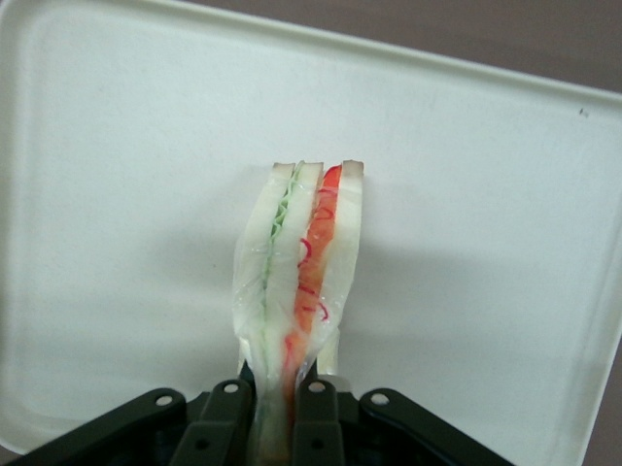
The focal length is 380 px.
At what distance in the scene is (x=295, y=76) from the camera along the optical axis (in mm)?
209

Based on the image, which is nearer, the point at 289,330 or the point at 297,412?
the point at 297,412

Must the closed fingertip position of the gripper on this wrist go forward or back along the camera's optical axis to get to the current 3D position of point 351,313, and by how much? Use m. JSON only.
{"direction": "forward", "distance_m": 0.066}

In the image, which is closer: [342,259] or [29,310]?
[342,259]

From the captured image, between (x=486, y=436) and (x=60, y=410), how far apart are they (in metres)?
0.273

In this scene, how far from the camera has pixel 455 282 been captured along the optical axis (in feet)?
0.759

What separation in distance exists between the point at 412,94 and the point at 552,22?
9.0cm

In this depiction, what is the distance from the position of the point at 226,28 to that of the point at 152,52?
0.140 ft

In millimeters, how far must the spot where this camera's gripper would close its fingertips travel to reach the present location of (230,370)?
85

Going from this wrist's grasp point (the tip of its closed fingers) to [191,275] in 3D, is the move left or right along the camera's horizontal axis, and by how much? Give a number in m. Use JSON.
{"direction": "left", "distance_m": 0.060}

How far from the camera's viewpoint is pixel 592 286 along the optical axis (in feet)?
0.786

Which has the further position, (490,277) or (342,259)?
(490,277)

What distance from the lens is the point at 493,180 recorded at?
225 mm

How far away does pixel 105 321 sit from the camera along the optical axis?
0.732ft

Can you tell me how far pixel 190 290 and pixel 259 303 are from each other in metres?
0.099

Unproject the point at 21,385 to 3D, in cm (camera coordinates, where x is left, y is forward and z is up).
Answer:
(17.5, 22.5, -8.9)

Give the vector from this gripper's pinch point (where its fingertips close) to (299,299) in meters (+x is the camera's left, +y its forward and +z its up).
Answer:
(-0.007, -0.021, 0.029)

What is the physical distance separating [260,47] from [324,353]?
16.5 cm

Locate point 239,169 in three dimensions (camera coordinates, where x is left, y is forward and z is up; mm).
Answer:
(42, 215, 39)

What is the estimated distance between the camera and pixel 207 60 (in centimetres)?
20.5

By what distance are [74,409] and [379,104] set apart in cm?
25.9

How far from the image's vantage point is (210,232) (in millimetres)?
219

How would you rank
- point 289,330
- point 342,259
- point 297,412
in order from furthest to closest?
1. point 342,259
2. point 289,330
3. point 297,412

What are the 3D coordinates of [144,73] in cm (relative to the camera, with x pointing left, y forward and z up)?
(9.2, 20.4, 9.0)

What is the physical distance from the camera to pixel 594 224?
23.3 cm

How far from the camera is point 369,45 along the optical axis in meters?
0.210

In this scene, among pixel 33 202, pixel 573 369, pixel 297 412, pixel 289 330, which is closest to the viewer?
pixel 297 412
